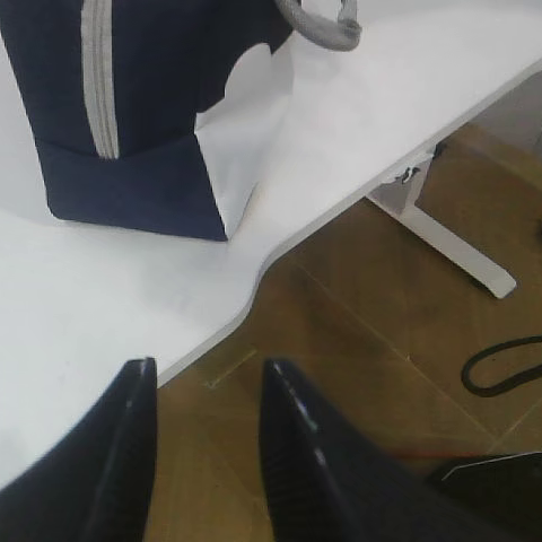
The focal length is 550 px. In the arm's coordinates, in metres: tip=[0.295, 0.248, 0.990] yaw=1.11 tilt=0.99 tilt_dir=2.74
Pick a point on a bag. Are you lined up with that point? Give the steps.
Bag: pixel (142, 125)
Spot straight below the gripper: below the image
Offset right in the image ≈ -0.043 m
Offset up in the image ≈ 0.196 m
Image right, in the arm's axes = (cos(yaw), sin(yaw)) = (cos(1.11), sin(1.11)) = (0.445, 0.896)
Image up, in the arm's axes = (-sin(yaw), cos(yaw)) = (-0.896, 0.445)
Move = offset right × image right + offset up × image up = -0.043 × (0.445, 0.896) + 0.196 × (-0.896, 0.445) = (-0.195, 0.049) m
New position = tip + move = (0.295, 0.248) + (-0.195, 0.049) = (0.100, 0.297) m
Length of the move = √((-0.195)² + 0.049²) = 0.201 m
Lined up (within 0.02 m)? 0.201 ≥ 0.02, so no
